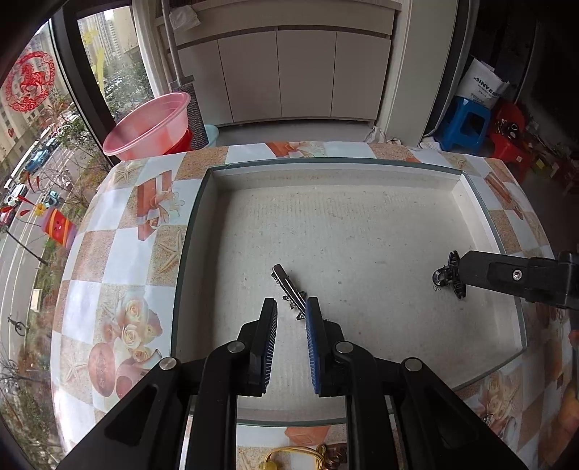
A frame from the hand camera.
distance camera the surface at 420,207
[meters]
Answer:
Somewhere near 0.211 meters.
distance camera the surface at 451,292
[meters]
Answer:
Somewhere near 0.162 meters.
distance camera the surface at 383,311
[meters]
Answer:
Somewhere near 0.160 meters.
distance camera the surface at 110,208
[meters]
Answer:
Somewhere near 0.215 meters.
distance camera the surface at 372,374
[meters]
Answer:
Somewhere near 0.060 meters.
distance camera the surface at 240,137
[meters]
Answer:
Somewhere near 1.185 meters.
